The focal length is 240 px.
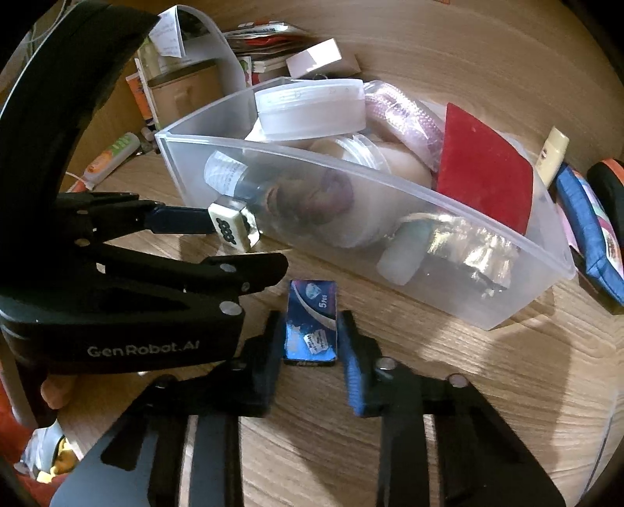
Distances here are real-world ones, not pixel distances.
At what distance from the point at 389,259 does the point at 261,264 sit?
0.07 metres

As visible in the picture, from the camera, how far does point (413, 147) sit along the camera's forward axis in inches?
4.50

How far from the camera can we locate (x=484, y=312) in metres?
0.11

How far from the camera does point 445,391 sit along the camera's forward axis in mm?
65

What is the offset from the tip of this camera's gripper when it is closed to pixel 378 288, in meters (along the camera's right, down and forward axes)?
(0.041, -0.019, 0.012)

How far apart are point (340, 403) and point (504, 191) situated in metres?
0.14

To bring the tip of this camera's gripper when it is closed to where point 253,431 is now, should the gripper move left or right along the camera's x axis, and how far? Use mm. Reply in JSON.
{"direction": "left", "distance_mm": 28}

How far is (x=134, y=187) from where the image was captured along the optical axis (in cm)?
23.1

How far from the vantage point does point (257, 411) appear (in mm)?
64

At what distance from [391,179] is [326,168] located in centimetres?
2.7

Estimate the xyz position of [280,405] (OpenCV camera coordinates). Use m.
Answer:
(-0.013, 0.072, 0.103)

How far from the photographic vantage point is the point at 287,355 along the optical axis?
0.11m

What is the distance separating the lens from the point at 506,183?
0.10 m

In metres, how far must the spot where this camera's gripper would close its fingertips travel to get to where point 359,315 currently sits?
0.03

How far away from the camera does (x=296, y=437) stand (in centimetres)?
9.2

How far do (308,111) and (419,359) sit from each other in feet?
0.46

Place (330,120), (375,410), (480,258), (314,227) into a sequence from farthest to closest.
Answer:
(314,227) → (330,120) → (480,258) → (375,410)

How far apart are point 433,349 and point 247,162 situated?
0.14 meters

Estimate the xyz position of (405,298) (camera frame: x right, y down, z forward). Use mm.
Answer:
(58, 23, 136)

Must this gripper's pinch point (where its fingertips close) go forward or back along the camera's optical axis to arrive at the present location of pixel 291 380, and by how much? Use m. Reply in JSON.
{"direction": "back", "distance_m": 0.018}

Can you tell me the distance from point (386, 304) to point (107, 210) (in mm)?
167

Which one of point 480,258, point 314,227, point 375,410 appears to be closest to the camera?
point 375,410

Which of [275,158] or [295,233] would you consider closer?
[275,158]

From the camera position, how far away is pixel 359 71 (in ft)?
0.82

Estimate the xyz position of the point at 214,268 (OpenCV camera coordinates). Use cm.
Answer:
(-3.8, 0.4, 9.2)

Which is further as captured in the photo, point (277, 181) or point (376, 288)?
point (376, 288)

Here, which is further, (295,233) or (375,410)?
(295,233)
